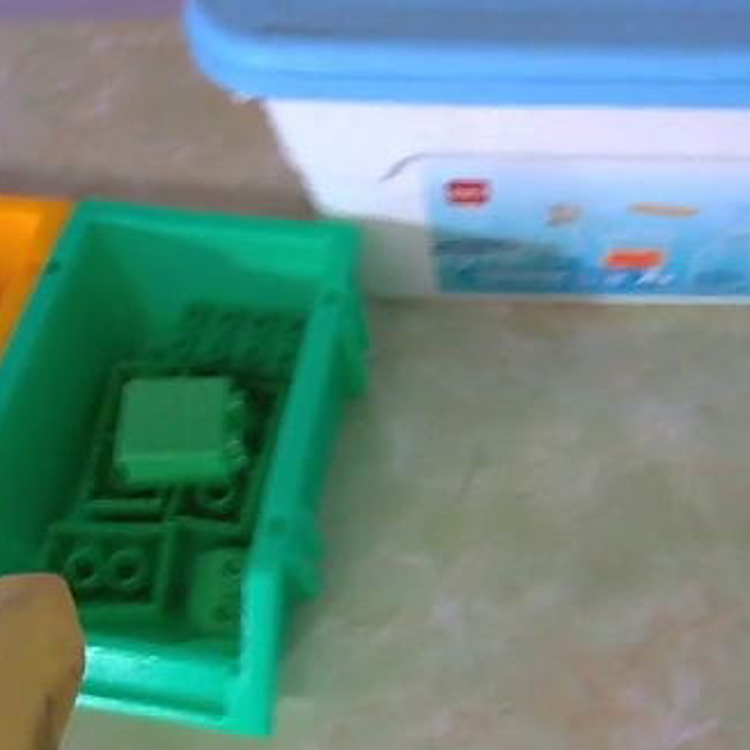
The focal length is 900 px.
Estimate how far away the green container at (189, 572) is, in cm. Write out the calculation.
Real size ≈ 18.2 cm
Edge pixels: (87, 703), (197, 213)
Size in pixels = √((197 - 87)² + (703 - 213)²) = 502 px
Distance from the camera = focal length · real size / size in pixels = 900 · 18.2 / 502 = 32.6 cm
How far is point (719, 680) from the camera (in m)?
0.34
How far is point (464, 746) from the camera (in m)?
0.32
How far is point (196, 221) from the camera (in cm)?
36.3
